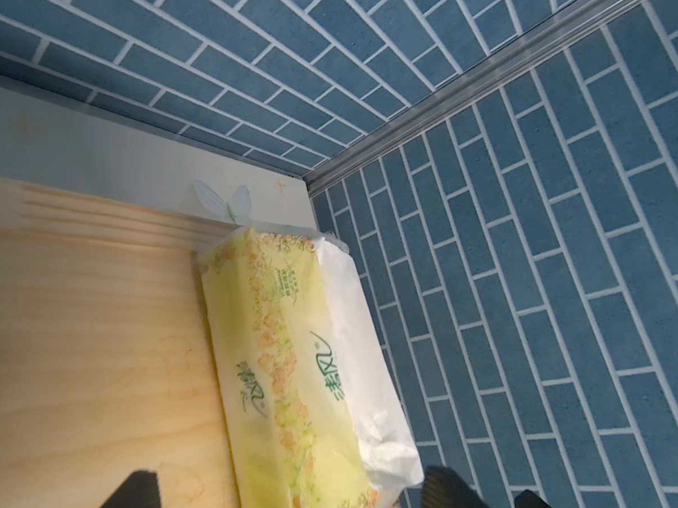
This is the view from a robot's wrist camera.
The horizontal and vertical correction to target the soft yellow plastic-wrapped tissue pack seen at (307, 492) is 0.3 in right and 2.0 in down.
The remaining forward travel before the fingers are even with the soft yellow plastic-wrapped tissue pack is 1.2 in.
